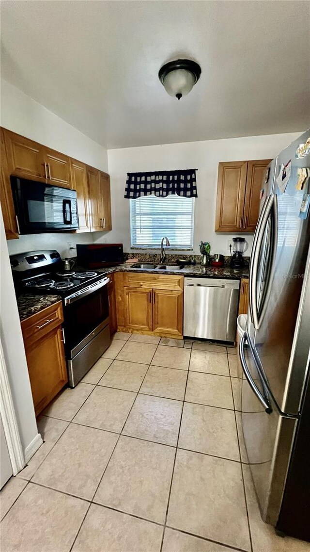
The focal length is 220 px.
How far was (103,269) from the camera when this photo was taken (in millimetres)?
2754

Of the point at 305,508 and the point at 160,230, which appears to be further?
the point at 160,230

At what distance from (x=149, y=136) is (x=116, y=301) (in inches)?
84.7

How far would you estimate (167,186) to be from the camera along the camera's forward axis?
303cm

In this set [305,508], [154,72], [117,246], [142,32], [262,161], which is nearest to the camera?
[305,508]

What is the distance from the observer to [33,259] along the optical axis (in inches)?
85.6

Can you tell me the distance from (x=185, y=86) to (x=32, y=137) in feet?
4.57

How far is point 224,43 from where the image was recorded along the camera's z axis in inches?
51.7

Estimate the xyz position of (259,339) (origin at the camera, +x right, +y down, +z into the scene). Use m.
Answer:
(0.58, 0.35, 1.21)

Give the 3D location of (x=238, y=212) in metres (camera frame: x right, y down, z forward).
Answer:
(1.02, -0.78, 2.68)

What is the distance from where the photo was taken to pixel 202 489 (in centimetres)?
125

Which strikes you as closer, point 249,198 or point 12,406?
point 12,406

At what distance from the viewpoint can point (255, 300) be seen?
3.98ft

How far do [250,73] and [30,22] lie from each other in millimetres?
1407

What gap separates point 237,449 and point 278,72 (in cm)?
264

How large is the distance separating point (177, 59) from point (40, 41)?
0.84 metres

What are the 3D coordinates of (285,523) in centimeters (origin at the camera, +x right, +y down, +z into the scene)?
(62, 117, 103)

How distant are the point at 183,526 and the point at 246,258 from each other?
2636 millimetres

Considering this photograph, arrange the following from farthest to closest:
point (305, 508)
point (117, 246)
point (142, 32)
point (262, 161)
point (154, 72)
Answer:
point (117, 246) > point (262, 161) > point (154, 72) > point (142, 32) > point (305, 508)

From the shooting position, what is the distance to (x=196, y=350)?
263cm

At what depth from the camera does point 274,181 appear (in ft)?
3.96

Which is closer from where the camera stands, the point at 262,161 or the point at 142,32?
the point at 142,32

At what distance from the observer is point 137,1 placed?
106 cm
